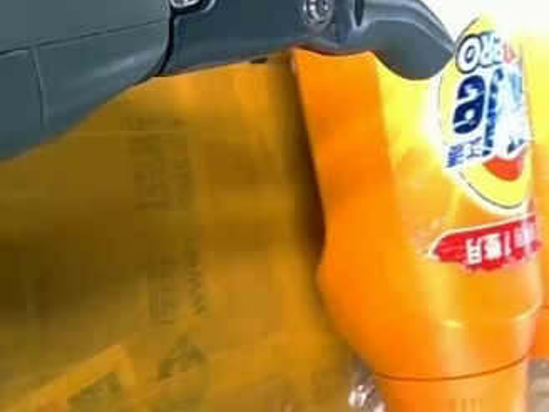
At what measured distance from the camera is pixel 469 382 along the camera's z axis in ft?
0.775

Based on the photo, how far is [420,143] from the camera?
222 millimetres

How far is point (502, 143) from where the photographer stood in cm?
23.6

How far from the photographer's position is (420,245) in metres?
0.225

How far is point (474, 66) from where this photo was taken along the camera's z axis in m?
0.228

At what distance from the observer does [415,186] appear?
223mm

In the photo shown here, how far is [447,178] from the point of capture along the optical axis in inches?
8.84

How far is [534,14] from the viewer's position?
0.288 meters

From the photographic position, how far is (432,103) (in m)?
0.222
